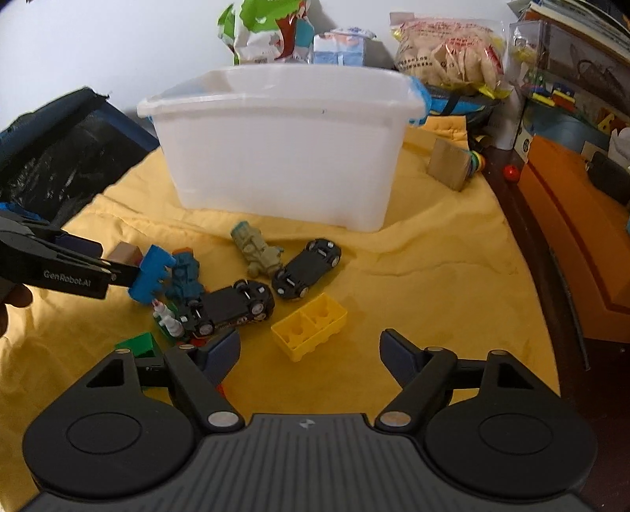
Q: camera distance: the white container at (284, 145) less than the yellow building block at (310, 326)? Return JSON.
A: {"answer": false}
Q: Need depth of the yellow cloth at (433, 268) from the camera. In cm, please. Return JSON.
A: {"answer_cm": 25.1}
Q: Give me the range from the camera to the grey-green toy vehicle at (258, 250). In cm, please. Return JSON.
A: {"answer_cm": 26.0}
Q: Along the optical axis, what's the offset from the spot at (62, 275) to the spot at (458, 264) in cm? Return JSON.
A: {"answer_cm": 11.7}
Q: Quick one: depth of the spot at (428, 26) in cm? Return JSON.
A: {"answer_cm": 44.0}
